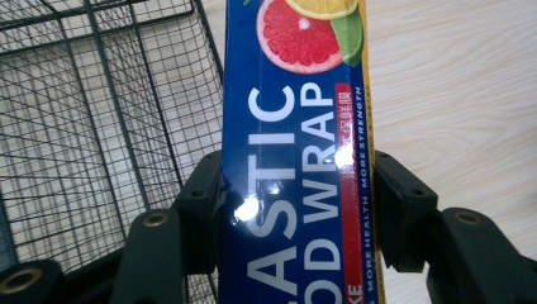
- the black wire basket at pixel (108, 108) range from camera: 12.3 inches
